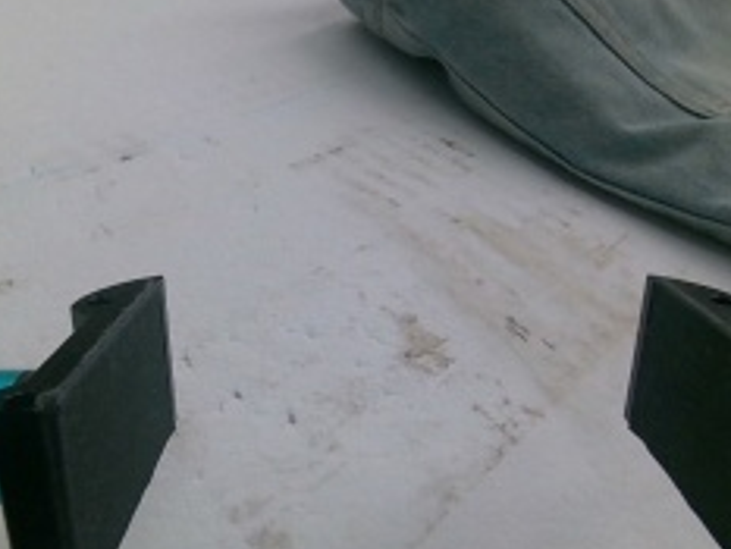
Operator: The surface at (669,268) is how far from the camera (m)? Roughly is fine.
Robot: 0.24 metres
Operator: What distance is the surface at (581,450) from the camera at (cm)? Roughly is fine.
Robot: 17 centimetres
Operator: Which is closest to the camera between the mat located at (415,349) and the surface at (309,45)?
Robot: the mat located at (415,349)
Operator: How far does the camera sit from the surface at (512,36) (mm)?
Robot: 269 millimetres
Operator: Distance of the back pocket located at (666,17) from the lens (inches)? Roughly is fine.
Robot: 12 inches
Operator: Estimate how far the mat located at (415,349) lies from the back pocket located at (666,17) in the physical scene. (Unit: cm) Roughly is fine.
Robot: 22 centimetres
